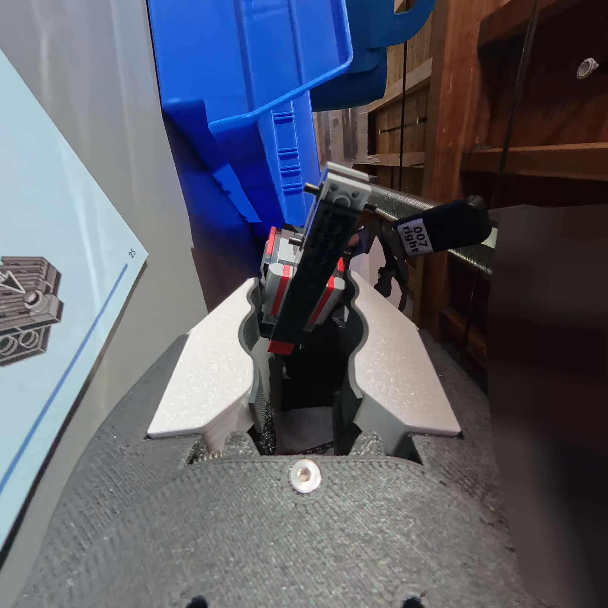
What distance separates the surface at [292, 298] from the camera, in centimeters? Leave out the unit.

13.0

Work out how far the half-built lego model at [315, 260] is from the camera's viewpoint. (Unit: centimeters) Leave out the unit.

11.2

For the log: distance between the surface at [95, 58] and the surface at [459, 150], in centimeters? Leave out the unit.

433.9

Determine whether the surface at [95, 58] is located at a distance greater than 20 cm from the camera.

No

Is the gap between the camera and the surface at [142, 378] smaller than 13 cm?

Yes

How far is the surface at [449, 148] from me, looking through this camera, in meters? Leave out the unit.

3.345

